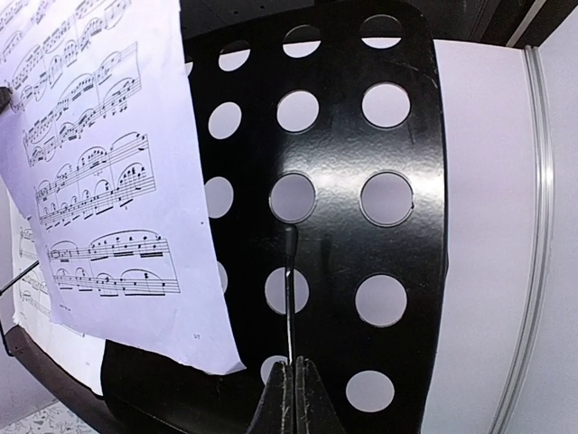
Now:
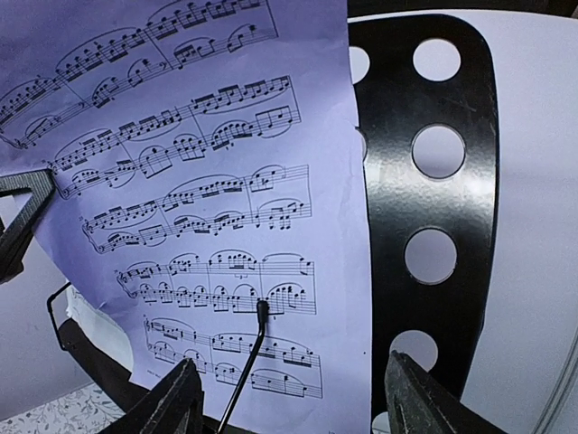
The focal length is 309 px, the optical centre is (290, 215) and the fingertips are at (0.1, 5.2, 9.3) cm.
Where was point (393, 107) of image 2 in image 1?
[342, 71]
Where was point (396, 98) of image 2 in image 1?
[345, 63]
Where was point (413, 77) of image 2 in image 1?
[360, 46]
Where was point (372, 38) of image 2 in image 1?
[320, 18]
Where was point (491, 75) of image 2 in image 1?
[431, 41]
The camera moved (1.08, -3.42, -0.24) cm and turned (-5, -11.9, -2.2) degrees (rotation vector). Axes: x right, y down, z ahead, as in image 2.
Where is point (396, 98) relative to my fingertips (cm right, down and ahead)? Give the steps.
In image 1: (345, 63)
Lens distortion: too large to triangulate
Depth by eye ≈ 13.1 cm
Right of the camera ≈ 5.0 cm
Down from the camera ≈ -5.5 cm
From the fingertips = (right, down, depth) − fingertips = (5.0, -5.5, 13.1) − (0.1, 5.2, 9.3) = (4.9, -10.7, 3.8) cm
Between the fingers? no
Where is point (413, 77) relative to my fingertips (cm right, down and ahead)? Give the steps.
In image 1: (360, 46)
Lens distortion: too large to triangulate
Depth by eye ≈ 12.7 cm
Right of the camera ≈ 5.8 cm
Down from the camera ≈ -6.5 cm
From the fingertips = (right, down, depth) − fingertips = (5.8, -6.5, 12.7) − (0.1, 5.2, 9.3) = (5.7, -11.7, 3.4) cm
Between the fingers? no
